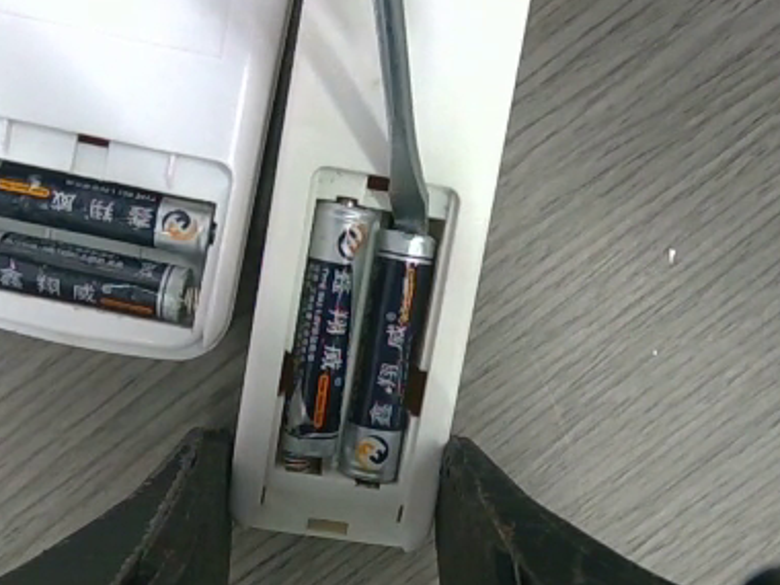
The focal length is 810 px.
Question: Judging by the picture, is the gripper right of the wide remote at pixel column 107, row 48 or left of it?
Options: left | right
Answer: right

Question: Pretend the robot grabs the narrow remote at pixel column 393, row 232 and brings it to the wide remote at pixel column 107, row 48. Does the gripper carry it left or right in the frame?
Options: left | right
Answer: left

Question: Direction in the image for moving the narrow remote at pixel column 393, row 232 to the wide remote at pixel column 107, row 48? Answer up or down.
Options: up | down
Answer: up

